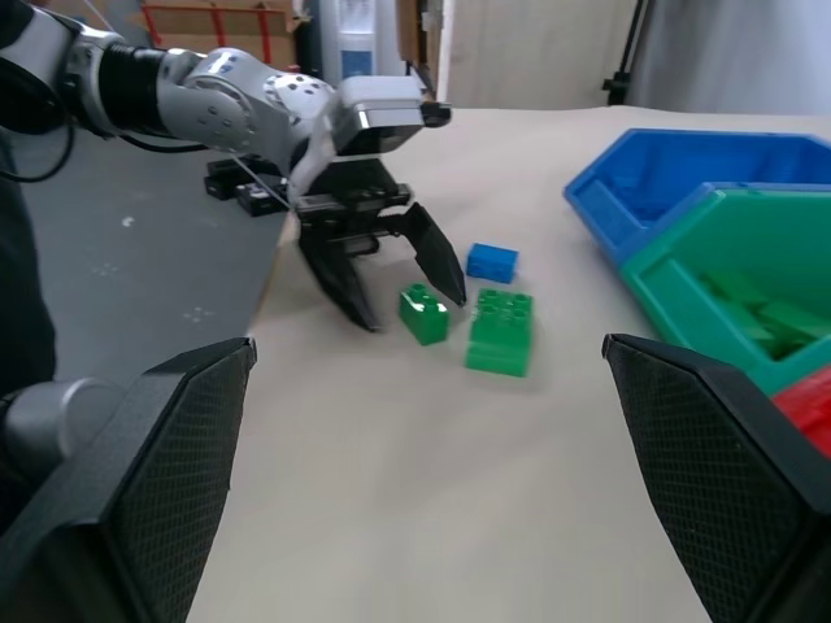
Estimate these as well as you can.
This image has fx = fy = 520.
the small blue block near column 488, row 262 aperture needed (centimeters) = 2.1
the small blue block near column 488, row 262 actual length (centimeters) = 3.0
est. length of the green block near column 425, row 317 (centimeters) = 3.5
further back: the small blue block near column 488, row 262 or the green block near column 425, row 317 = small blue block
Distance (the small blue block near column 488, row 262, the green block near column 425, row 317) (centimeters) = 7.6
